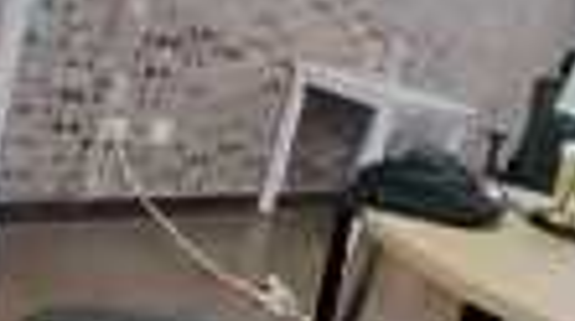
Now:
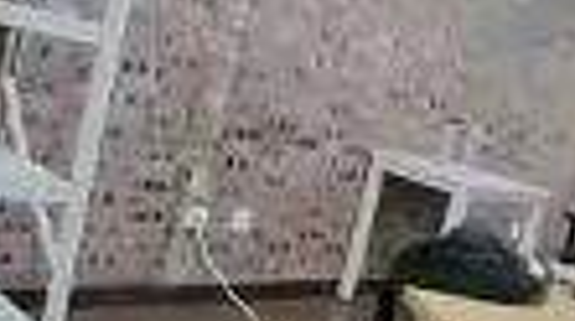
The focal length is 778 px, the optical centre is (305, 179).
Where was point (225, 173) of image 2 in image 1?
[145, 82]
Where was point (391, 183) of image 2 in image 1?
[314, 96]
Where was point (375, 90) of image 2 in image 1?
[300, 0]
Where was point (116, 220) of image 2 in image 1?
[32, 130]
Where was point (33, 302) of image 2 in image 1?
out of view
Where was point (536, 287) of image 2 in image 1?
[494, 211]
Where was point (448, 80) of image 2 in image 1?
out of view
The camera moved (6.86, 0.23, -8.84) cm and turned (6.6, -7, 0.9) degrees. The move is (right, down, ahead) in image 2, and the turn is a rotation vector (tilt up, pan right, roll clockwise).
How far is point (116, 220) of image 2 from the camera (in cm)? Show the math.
Match in image 1: (32, 130)
Lens distortion: too large to triangulate
Depth by eye ~ 277.3 cm
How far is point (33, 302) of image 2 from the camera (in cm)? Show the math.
Match in image 1: out of view, so can't triangulate
Depth by eye ~ 259.3 cm
